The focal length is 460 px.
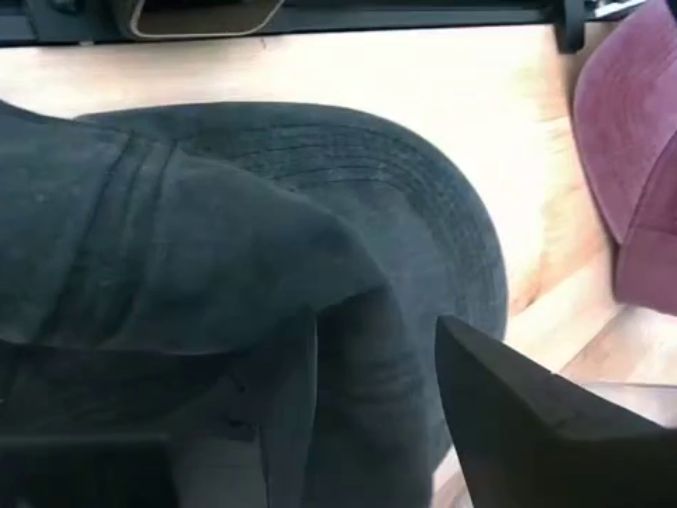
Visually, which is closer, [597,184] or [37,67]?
[37,67]

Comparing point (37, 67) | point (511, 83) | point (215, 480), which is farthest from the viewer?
point (511, 83)

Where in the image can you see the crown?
[243, 282]

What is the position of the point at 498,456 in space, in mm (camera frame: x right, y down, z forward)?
(26, 33, 74)

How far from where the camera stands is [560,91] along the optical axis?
0.329m

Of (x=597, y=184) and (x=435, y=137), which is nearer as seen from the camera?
(x=435, y=137)

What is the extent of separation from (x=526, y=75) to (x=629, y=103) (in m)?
0.068

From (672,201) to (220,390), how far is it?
13.11 inches

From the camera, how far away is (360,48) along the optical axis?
21.2 cm

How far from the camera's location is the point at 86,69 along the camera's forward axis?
0.454 feet

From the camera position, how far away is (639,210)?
30.6cm

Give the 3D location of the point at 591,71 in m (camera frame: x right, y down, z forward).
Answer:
(0.164, -0.118, 0.292)

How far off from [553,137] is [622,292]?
120mm

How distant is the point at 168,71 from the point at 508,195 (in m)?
0.202

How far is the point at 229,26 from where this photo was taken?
0.155 metres

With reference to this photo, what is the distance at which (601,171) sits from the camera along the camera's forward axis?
1.011 ft

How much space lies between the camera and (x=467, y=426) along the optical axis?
0.086 meters

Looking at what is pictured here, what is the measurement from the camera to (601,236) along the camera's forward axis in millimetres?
341
